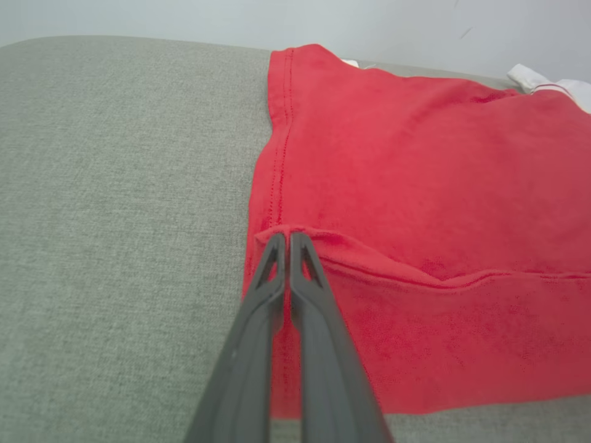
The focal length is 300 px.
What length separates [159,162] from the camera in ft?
0.598

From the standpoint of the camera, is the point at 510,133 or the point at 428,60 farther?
the point at 428,60

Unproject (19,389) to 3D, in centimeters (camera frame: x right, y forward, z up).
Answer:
(-11.1, 10.6, -6.7)

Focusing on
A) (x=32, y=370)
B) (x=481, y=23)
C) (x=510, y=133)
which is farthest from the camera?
(x=481, y=23)

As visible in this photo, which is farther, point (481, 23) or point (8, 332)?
point (481, 23)

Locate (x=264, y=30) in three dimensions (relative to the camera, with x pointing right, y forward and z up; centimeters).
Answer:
(-4.6, 44.5, 28.5)

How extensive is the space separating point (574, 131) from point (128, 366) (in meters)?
0.353

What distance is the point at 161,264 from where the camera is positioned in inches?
5.58

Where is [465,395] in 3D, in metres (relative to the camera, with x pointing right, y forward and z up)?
(0.074, 0.125, -0.076)

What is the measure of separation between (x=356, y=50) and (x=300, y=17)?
98 mm

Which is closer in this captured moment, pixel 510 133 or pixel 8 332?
pixel 8 332

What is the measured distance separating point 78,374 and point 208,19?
1.581 feet

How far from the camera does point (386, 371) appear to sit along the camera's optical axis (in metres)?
0.126

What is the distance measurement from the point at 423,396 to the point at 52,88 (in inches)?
12.95

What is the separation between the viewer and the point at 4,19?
0.415 metres

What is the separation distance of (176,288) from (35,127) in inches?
6.73

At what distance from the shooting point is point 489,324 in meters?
0.140

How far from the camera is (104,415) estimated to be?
106 millimetres

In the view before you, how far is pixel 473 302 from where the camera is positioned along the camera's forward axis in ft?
0.472

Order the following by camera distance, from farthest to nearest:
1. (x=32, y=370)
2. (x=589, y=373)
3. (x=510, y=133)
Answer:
(x=510, y=133) → (x=589, y=373) → (x=32, y=370)

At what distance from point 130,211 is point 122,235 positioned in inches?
0.60

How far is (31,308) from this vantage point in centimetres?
12.4

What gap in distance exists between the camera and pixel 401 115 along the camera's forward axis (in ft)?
0.755
